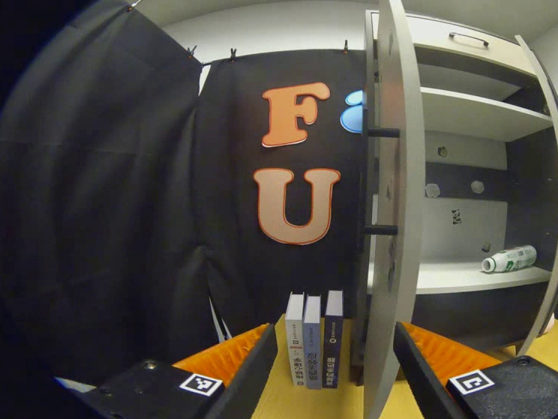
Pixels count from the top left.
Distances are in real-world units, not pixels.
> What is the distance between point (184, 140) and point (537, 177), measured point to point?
approx. 45.9 in
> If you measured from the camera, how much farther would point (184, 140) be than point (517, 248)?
approx. 18.1 in
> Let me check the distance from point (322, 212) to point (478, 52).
approx. 29.4 in
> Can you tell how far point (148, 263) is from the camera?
approx. 27.2 in
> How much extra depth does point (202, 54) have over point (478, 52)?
approx. 23.4 in
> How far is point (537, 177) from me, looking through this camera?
approx. 13.9 in
